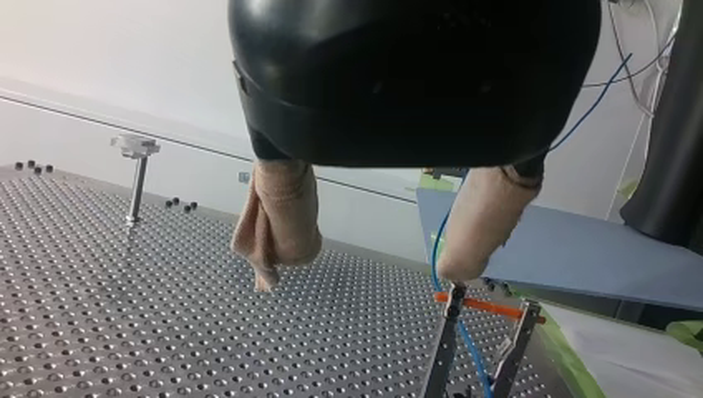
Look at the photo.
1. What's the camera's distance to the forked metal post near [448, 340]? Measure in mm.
About 184 millimeters.
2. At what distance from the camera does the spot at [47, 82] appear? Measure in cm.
About 130.9 centimeters.
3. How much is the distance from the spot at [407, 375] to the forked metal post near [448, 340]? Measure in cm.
About 29.0 centimeters.
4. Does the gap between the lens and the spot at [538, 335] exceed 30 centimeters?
Yes.
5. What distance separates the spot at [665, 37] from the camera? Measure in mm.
About 1373 millimeters.
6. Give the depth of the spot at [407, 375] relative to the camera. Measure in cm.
About 45.6 centimeters.
